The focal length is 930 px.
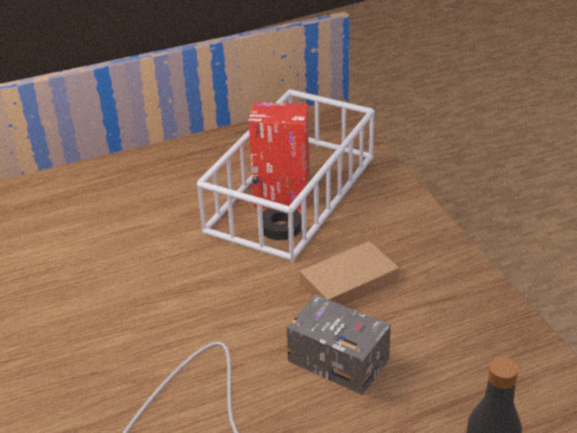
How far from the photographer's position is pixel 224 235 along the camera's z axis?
1.528 metres

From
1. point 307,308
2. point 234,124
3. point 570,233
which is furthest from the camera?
point 570,233

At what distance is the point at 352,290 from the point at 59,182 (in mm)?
606

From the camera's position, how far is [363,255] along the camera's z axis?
4.769ft

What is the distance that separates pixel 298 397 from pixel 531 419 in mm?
308

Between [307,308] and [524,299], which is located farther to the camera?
[524,299]

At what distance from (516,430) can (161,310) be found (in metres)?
0.592

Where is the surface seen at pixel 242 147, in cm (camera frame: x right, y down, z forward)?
(-7.9, -11.7, 158.7)

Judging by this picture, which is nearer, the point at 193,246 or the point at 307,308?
the point at 307,308

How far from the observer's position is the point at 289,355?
130.7 cm

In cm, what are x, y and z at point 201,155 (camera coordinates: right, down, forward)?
(-16.2, -11.3, 173.6)

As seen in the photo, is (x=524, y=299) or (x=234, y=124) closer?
(x=524, y=299)

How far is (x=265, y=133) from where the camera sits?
4.947 feet

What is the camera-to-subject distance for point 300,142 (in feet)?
4.956

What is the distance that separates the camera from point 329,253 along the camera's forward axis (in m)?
1.501

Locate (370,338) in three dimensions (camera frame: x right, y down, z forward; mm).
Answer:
(110, 164, 1253)

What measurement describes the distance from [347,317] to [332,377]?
85 mm

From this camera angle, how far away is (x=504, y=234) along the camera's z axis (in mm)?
2690

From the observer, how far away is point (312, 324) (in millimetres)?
1277

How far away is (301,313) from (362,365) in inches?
4.76

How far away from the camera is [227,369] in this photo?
1.303 m

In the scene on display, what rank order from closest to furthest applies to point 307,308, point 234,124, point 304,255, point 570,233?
point 307,308
point 304,255
point 234,124
point 570,233

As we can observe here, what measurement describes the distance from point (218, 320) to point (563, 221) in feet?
5.340
